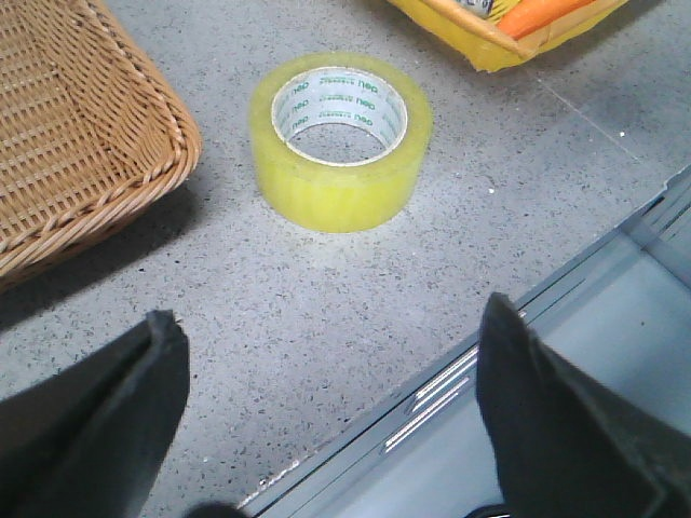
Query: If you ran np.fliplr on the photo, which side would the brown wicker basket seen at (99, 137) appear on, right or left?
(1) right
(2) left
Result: 1
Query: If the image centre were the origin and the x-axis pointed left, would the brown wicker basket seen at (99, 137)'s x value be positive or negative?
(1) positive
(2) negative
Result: 1
